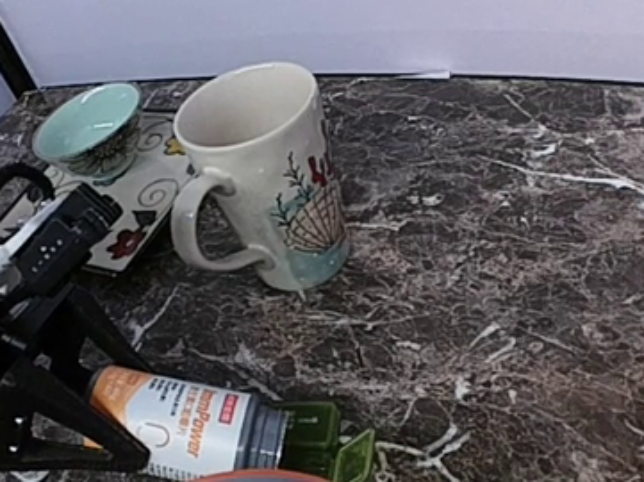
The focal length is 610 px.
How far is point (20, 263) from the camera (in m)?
0.269
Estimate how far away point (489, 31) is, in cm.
54.5
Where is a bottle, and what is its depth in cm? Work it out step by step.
Pixel: (200, 429)
Edge pixels: (106, 415), (281, 451)
Span in the image = √((281 − 106)² + (451 − 415)²) = 179 px
Actual span ≈ 8.8 cm
Depth = focal length × actual span ÷ span in the image = 610 × 8.8 ÷ 179 = 30.0 cm
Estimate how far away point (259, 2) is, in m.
0.639
